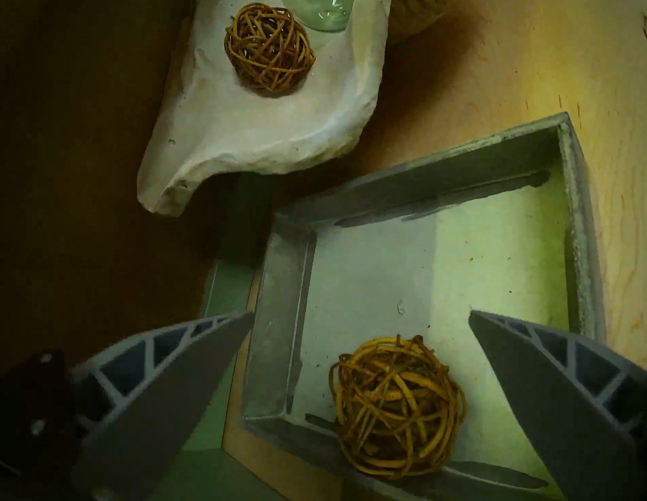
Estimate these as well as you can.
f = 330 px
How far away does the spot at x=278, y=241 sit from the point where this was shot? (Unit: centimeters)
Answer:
33.5 cm.
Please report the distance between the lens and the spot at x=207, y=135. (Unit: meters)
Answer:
0.301 m.
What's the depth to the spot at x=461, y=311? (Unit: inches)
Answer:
8.6 in.
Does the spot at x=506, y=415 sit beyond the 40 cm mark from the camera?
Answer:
Nope.
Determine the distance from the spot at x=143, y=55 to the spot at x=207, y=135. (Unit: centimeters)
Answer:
17.9 cm.
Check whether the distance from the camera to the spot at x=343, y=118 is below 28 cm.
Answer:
Yep.
